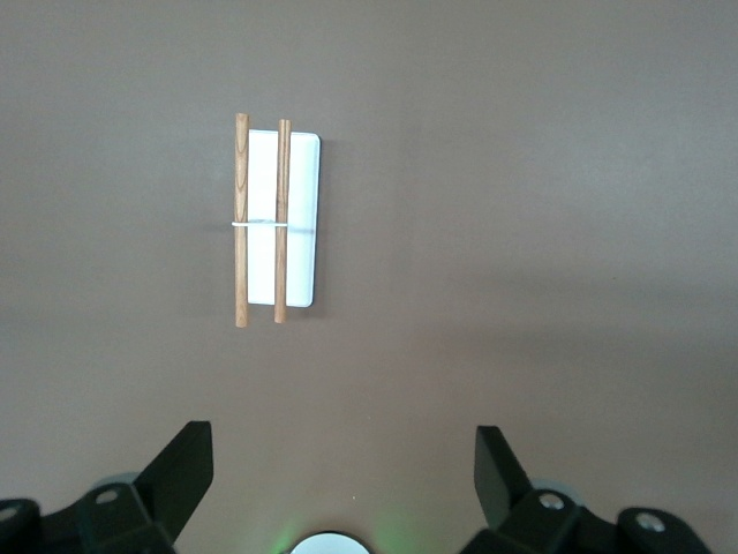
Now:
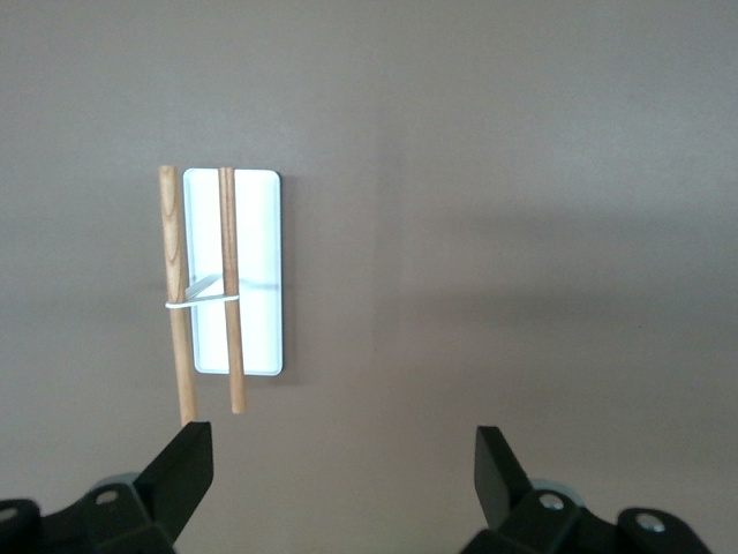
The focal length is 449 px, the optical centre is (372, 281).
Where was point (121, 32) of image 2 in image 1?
[201, 19]
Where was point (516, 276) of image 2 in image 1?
[510, 230]
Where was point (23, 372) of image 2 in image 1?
[93, 298]
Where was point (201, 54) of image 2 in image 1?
[263, 39]
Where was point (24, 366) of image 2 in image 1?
[95, 293]
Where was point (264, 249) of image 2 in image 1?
[304, 199]
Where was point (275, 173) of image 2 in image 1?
[316, 136]
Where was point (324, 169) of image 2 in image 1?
[357, 134]
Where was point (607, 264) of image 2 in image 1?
[586, 223]
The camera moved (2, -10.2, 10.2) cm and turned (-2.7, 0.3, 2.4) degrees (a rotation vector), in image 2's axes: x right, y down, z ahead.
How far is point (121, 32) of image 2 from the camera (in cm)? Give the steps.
In image 1: (201, 19)
Lens distortion: small
Corrected for the turn = (201, 19) rotated by (2.7, -0.3, -2.4) degrees = (182, -3)
Disparity in x = 182 − 121 = 61 px
Pixels from centre = 182 − 372 = -190 px
Depth = (focal length × move right − pixels from centre × move ahead) ÷ disparity = (449 × 2 − (-190) × 10.2) ÷ 61 = (898 − (-1938)) ÷ 61 = 2836 ÷ 61 = 46.5 cm
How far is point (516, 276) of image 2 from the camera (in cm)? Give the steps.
In image 1: (510, 230)
Lens distortion: small
Corrected for the turn = (510, 230) rotated by (2.7, -0.3, -2.4) degrees = (506, 203)
Disparity in y = 203 − 276 = -73 px
Pixels from centre = 203 − 281 = -78 px
Depth = (focal length × move down − pixels from centre × move ahead) ÷ disparity = (449 × (-10.2) − (-78) × 10.2) ÷ (-73) = (-4579.8 − (-795.6)) ÷ (-73) = -3784.2 ÷ (-73) = 51.8 cm
